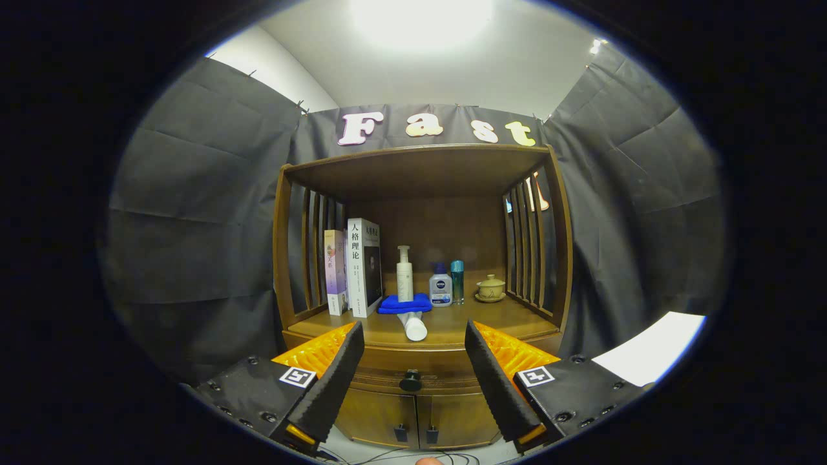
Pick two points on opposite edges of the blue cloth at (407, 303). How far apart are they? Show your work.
Real span: about 12.6 cm
Edges: (380, 305), (430, 302)
Apparent span = sqrt((430 - 380)^2 + (305 - 302)^2) = 50 px
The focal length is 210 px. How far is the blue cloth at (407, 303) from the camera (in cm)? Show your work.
Depth = focal length * real span / apparent span = 210 * 12.6 / 50 = 52.9 cm
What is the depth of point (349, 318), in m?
0.453
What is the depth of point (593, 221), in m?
0.826
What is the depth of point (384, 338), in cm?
34.7
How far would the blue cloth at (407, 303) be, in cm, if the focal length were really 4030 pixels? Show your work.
Depth = focal length * real span / apparent span = 4030 * 12.6 / 50 = 1015.6 cm
